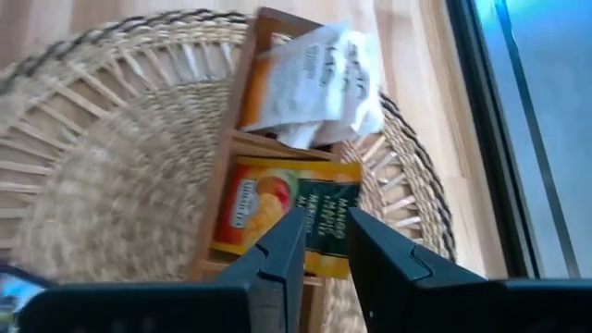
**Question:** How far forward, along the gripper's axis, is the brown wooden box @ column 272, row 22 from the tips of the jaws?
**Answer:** 127 millimeters

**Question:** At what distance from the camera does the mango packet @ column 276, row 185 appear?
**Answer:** 186 millimeters

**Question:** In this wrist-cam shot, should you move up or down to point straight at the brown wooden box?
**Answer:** up

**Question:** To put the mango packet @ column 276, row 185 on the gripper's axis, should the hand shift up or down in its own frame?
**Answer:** down

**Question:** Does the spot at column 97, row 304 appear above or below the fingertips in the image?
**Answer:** below

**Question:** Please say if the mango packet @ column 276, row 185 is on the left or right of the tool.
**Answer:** left

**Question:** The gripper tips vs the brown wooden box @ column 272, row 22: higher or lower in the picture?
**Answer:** lower

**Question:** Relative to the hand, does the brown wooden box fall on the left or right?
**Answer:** left

